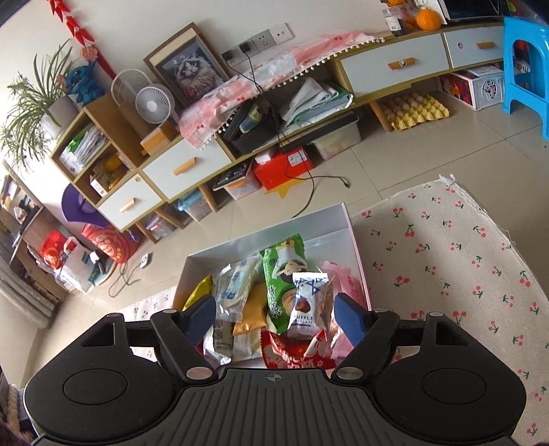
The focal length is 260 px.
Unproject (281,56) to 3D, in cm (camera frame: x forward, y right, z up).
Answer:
(80.3, 2.2, 68.7)

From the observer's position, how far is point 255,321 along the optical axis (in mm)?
256

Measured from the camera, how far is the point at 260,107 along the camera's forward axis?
0.881 metres

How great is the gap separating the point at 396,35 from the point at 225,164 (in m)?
0.881

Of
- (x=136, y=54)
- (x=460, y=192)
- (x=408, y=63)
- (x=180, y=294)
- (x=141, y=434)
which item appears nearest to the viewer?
(x=141, y=434)

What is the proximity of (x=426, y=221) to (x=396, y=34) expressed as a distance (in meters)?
0.882

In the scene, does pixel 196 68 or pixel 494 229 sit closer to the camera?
pixel 494 229

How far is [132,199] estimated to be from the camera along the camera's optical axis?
3.621 feet

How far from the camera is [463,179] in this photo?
2.128 feet

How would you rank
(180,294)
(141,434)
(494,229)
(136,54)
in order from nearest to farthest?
1. (141,434)
2. (494,229)
3. (180,294)
4. (136,54)

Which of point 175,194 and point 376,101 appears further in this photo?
point 175,194

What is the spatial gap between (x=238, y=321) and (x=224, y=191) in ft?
3.439

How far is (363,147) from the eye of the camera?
985mm

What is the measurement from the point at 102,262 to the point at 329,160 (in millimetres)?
1601

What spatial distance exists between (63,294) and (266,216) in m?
2.248

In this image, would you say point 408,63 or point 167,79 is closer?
point 408,63

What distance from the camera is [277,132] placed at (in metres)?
0.935

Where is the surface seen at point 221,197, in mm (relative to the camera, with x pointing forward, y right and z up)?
(1241, -265, 195)

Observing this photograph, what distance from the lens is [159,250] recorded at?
4.227 ft

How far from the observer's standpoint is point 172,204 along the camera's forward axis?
4.052ft

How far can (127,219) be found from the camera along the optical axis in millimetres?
1185

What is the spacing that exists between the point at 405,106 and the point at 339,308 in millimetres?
1196

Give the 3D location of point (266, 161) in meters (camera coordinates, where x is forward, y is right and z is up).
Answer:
(1.034, -0.038, 0.314)
